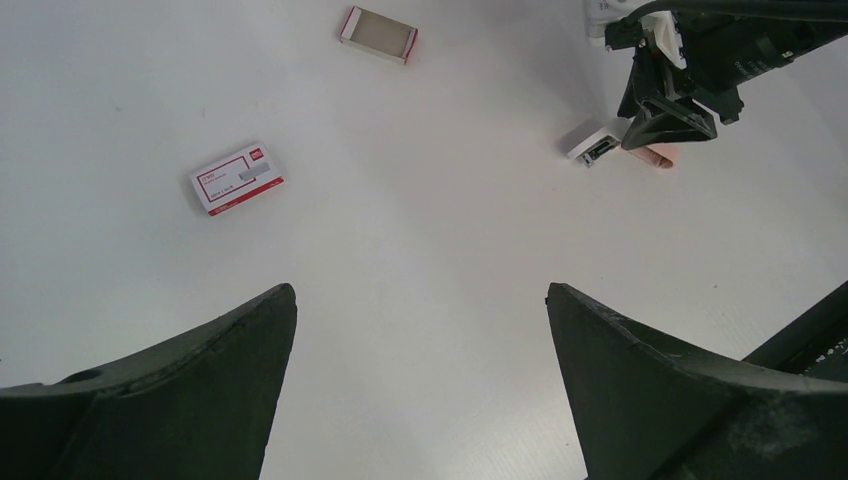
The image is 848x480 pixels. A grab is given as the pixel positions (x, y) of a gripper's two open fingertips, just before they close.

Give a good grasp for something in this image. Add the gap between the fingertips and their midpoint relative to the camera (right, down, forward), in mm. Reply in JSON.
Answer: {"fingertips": [[223, 151], [254, 209]], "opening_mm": 61, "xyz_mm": [-166, -56, 378]}

